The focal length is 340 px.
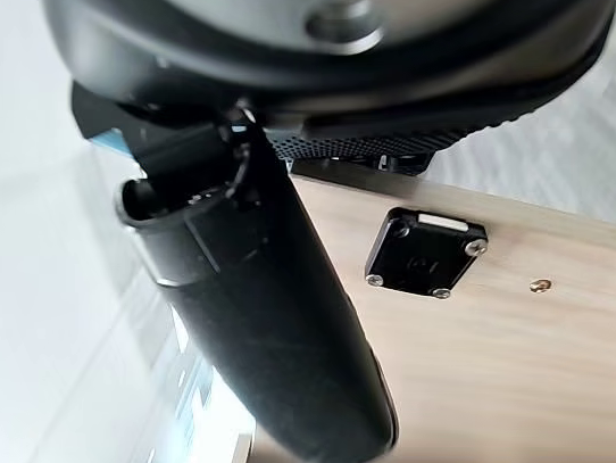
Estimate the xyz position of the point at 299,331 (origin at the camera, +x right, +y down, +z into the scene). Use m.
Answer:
(-0.002, 0.021, 0.071)

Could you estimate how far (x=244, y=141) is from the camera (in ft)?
0.209

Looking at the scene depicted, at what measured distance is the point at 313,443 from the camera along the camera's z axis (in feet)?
0.261

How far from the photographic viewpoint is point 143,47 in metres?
0.055

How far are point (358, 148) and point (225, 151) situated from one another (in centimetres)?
3.1

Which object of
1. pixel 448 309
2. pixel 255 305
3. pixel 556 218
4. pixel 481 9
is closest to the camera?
pixel 481 9

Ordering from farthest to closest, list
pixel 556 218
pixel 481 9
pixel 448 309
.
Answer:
pixel 448 309, pixel 556 218, pixel 481 9

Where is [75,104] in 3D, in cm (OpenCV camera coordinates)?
(-4.3, -2.3, 6.7)

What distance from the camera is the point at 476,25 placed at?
5.0 centimetres

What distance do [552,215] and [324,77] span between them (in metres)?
0.129

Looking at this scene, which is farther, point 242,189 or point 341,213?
point 341,213

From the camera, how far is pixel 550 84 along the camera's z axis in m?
0.060

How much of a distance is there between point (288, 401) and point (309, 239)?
3.7 centimetres

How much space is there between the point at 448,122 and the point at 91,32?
0.061 m

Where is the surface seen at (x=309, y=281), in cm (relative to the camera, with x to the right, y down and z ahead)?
(0.0, 1.0, 7.0)

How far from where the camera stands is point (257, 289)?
0.067 metres

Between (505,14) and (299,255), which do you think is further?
(299,255)

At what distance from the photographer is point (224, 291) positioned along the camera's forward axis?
2.64 inches

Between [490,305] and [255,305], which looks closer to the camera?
[255,305]

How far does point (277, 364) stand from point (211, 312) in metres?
0.018

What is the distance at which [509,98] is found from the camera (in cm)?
6.2

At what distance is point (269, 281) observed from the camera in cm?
6.7

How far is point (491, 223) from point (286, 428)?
0.108 metres
